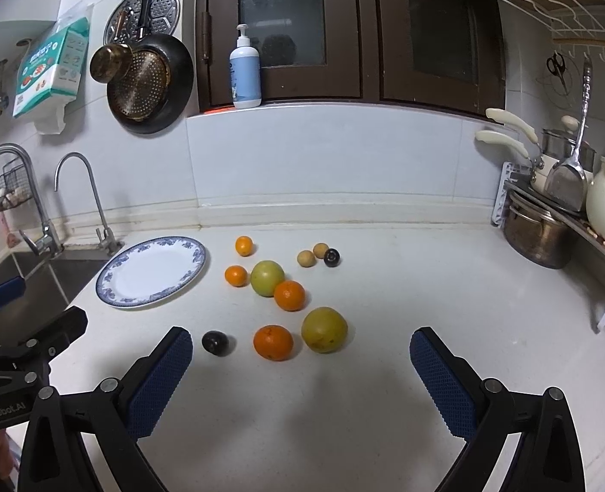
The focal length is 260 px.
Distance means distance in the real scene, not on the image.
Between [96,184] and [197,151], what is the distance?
325mm

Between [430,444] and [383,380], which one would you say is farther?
[383,380]

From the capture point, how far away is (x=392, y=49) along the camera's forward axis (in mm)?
434

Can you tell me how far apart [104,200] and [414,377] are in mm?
760

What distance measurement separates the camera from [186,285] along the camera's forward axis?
0.382 metres

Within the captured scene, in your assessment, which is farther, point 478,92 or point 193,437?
point 478,92

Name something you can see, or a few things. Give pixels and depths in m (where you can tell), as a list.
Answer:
- green apple (267, 277): 0.344 m
- yellow-green fruit (325, 329): 0.254 m
- empty blue-rimmed plate (125, 291): 0.360 m
- dark plum (214, 342): 0.261 m
- pot (537, 233)
- soap bottle (245, 70): 0.422 m

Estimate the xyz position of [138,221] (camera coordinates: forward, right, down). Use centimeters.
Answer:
(56.7, -40.9, -6.2)

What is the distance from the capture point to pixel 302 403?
219mm

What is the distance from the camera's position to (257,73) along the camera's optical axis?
438 millimetres

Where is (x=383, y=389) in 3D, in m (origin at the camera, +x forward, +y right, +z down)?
(0.226, 0.080, 0.142)

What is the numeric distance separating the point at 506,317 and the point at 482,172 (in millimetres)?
369

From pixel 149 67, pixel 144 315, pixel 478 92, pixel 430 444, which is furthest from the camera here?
pixel 478 92

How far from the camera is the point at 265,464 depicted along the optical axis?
6.46 inches

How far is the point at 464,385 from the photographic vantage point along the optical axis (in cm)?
6.3

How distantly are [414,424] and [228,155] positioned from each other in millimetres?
537

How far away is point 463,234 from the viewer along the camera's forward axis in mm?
500

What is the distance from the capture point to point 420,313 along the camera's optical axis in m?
0.317
